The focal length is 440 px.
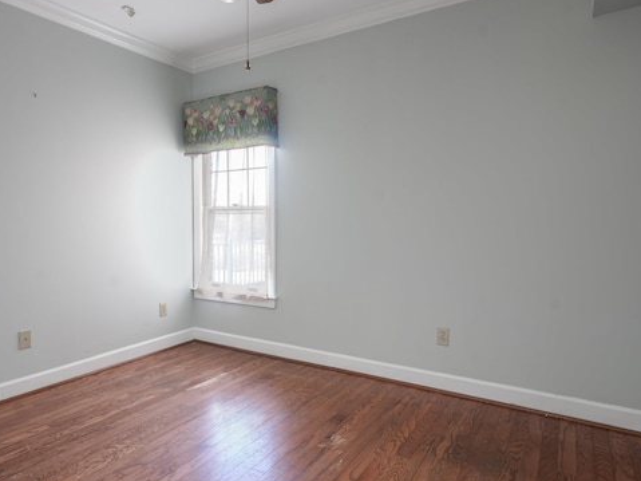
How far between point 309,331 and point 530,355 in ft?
5.03

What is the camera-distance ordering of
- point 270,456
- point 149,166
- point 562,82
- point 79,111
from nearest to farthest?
point 270,456
point 562,82
point 79,111
point 149,166

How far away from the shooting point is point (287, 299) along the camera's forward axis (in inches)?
143

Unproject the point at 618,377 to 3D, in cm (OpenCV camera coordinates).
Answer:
(159, 72, 256)

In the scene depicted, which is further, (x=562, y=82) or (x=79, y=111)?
(x=79, y=111)

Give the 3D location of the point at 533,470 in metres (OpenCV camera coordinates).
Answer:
(0.95, 1.04, 2.15)

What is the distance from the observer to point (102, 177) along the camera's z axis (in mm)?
3288

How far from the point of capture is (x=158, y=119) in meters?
3.75

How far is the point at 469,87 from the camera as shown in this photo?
9.37 ft

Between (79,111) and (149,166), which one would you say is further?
(149,166)

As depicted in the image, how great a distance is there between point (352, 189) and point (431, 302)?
37.8 inches

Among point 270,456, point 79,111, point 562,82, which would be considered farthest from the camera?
point 79,111

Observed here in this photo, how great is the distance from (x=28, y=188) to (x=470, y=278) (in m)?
2.96

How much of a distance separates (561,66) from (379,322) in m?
1.95

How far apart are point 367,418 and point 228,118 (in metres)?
2.53

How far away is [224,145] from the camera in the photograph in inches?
147

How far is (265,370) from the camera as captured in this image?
11.1 ft

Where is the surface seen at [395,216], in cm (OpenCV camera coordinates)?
(51, -17, 313)

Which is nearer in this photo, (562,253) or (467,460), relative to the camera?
(467,460)

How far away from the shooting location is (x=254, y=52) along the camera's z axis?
3661 millimetres

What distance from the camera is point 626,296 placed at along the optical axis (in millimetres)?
2522

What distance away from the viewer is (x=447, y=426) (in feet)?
8.39

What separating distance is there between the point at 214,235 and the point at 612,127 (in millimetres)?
3001
